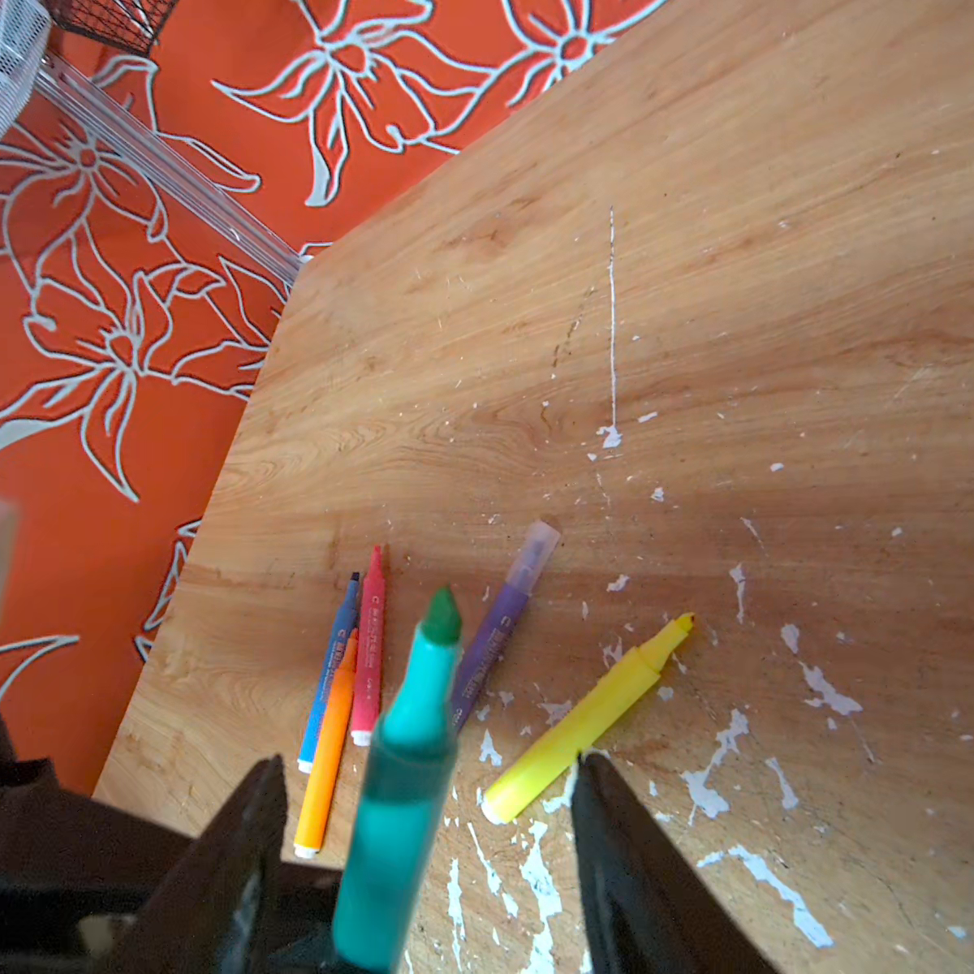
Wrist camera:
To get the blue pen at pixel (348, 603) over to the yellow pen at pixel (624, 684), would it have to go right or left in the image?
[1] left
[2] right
[2] right
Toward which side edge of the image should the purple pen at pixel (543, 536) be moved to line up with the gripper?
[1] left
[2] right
[1] left
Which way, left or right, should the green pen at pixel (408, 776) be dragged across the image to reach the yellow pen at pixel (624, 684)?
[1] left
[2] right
[2] right
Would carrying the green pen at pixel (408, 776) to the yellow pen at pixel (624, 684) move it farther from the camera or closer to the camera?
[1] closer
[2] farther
[2] farther
